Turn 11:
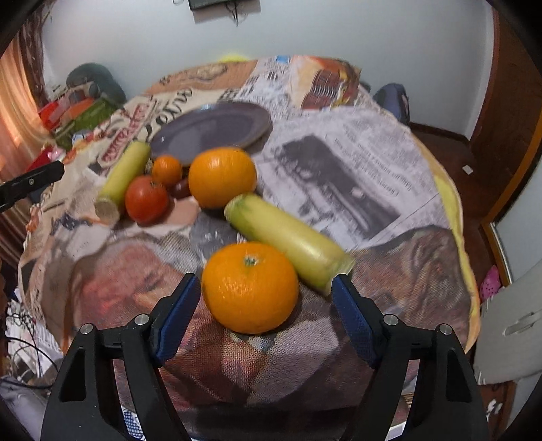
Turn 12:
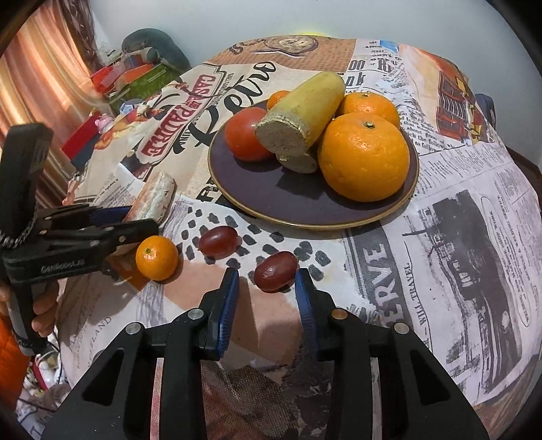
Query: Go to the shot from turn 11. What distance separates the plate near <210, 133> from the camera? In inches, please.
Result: ~11.7 in
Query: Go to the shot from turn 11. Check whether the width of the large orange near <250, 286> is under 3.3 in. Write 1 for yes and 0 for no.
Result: 1
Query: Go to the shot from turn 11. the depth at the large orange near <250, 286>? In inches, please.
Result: ~4.4 in
